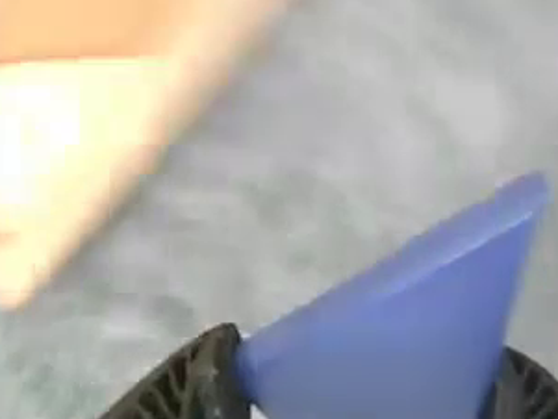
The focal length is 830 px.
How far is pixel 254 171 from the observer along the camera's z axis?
18.0 cm

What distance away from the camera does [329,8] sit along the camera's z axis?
169 mm

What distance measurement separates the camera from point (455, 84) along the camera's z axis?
0.579 ft

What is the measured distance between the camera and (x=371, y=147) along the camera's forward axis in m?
0.180

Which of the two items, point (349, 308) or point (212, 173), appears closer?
point (349, 308)

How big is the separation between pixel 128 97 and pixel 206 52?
0.018 meters

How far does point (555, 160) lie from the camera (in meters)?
0.184

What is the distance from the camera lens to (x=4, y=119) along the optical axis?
171mm

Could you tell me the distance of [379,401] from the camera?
0.382 ft

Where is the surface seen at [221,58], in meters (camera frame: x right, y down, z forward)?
(-0.011, -0.030, 0.171)

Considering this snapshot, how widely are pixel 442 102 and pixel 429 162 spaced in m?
0.013

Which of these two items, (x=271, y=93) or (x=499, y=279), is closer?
(x=499, y=279)

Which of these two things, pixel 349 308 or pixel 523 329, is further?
pixel 523 329

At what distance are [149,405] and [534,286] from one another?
114 mm

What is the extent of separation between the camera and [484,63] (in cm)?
17.6

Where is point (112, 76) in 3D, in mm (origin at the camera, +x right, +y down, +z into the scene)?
(-33, -26, 171)

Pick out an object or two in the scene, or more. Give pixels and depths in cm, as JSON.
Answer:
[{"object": "blue-violet triangle", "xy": [401, 369], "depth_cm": 11.3}]
